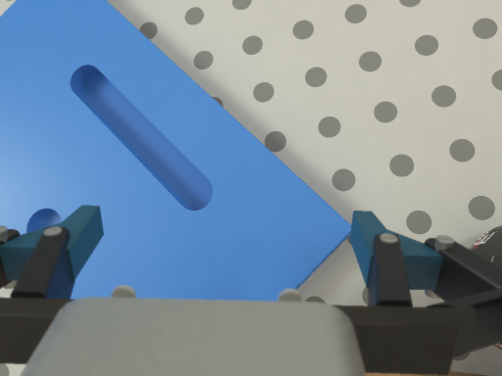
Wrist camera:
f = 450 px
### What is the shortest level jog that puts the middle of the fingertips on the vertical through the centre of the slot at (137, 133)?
7.7 cm.

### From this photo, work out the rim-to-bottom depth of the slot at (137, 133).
1.1 cm.

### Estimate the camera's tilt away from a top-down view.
16°.

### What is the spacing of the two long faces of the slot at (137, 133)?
1.7 cm.

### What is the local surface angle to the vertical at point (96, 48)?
90°.

